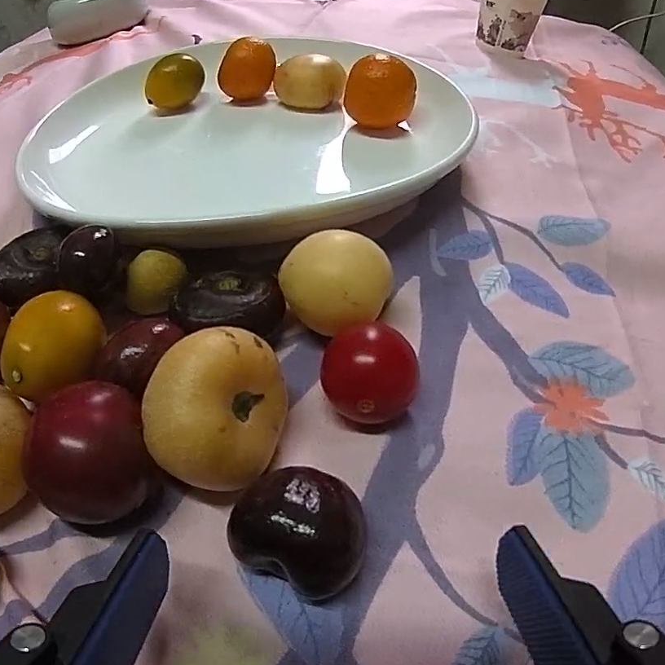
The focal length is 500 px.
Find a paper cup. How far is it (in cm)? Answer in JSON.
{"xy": [512, 4], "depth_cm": 34.0}
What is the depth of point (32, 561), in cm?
12.5
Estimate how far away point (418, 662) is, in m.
0.12
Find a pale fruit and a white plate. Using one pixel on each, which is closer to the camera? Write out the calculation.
Pale fruit: pixel (217, 394), depth: about 12.7 cm
White plate: pixel (213, 173), depth: about 23.3 cm
Comparison: 12.7 < 23.3
Closer: pale fruit
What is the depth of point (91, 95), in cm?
25.9
